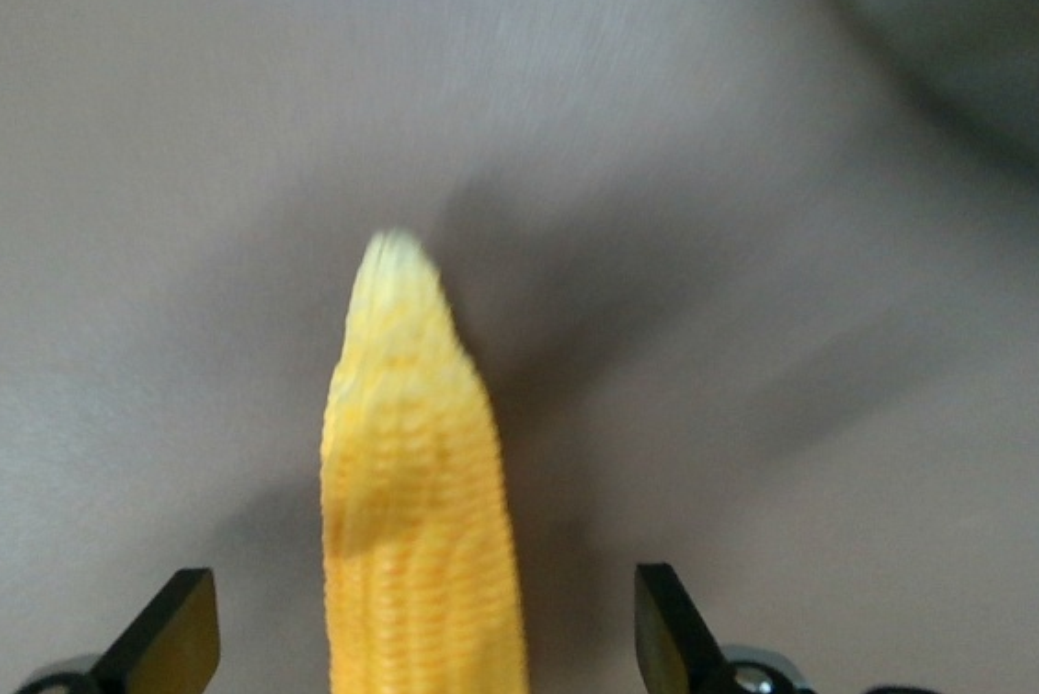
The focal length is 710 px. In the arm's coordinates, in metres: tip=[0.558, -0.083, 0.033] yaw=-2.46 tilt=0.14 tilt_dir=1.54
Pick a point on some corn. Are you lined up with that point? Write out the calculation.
Corn: pixel (420, 501)
Where the gripper would land: (429, 574)
Gap right in the picture ≈ -0.001 m
Gap up in the picture ≈ 0.018 m
Picture right, in the arm's axes = (cos(yaw), sin(yaw)) = (cos(-2.46), sin(-2.46)) = (-0.777, -0.630)
Picture up, in the arm's axes = (-sin(yaw), cos(yaw)) = (0.630, -0.777)
Move = gap right × picture right + gap up × picture up = -0.001 × (-0.777, -0.630) + 0.018 × (0.630, -0.777) = (0.012, -0.013) m
Goal = tip + move = (0.558, -0.083) + (0.012, -0.013) = (0.570, -0.096) m
Distance to move = √(0.012² + (-0.013)²) = 0.018 m
Lined up (within 0.02 m)? 0.018 < 0.02, so yes
